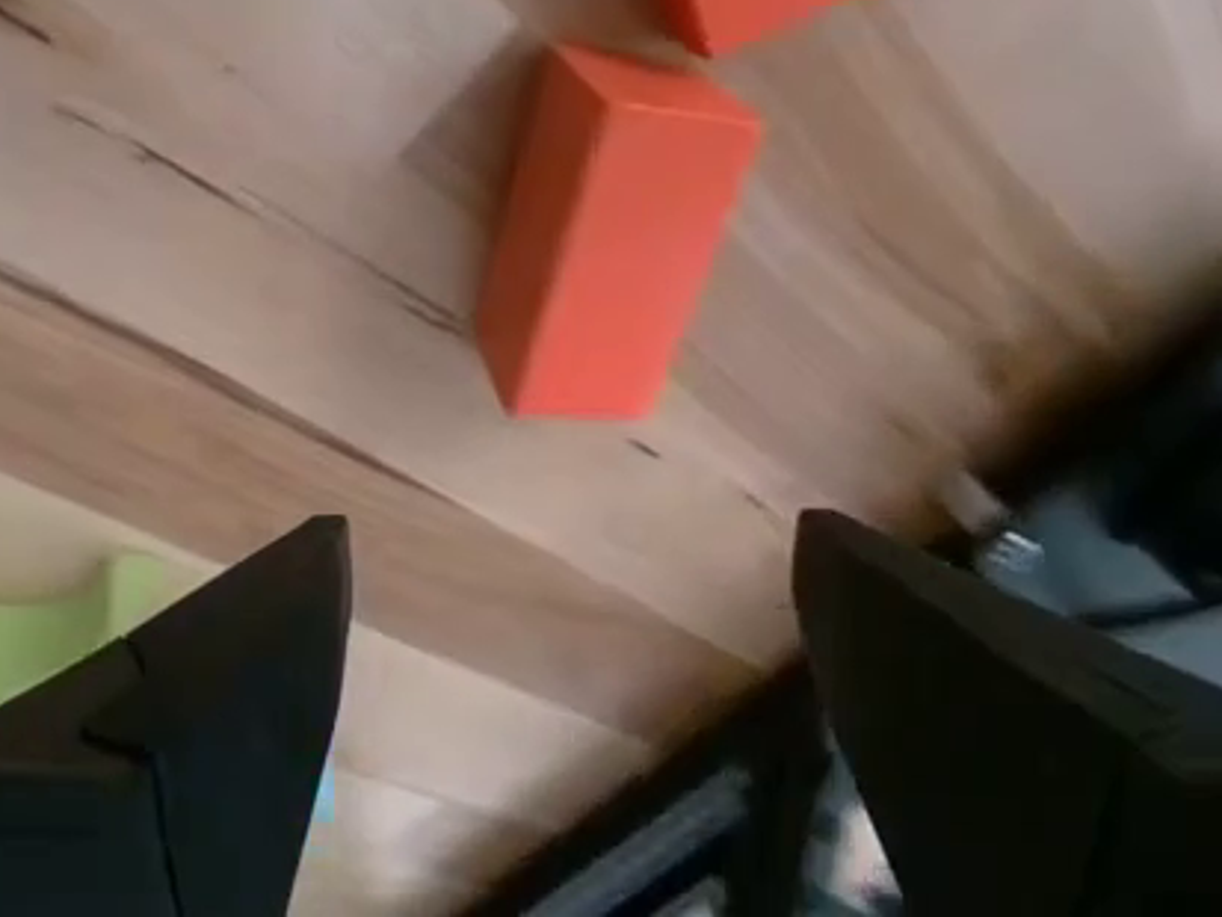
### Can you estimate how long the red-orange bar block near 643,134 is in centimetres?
6.2

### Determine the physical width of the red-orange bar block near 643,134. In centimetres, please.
3.8

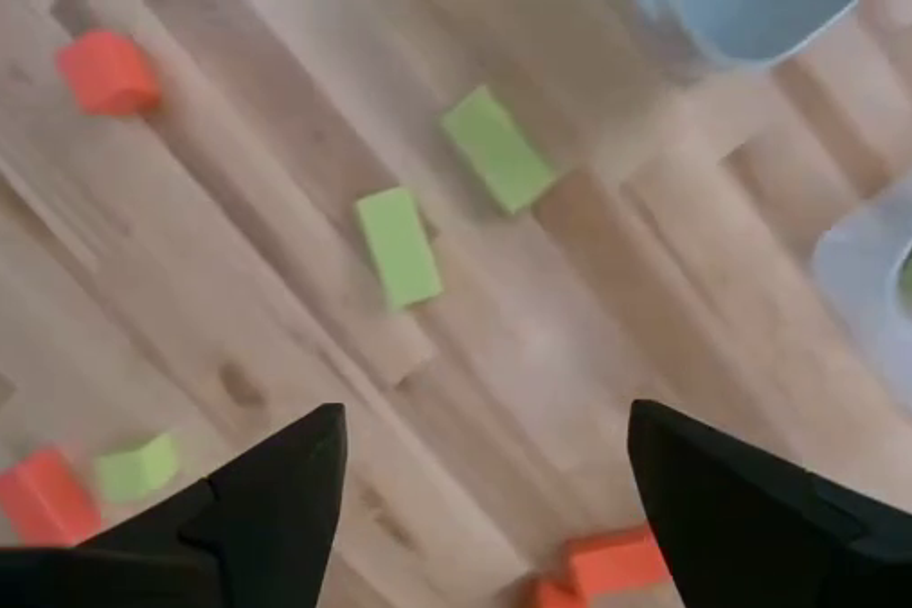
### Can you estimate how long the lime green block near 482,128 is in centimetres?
6.2

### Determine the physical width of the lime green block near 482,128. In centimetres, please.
2.9

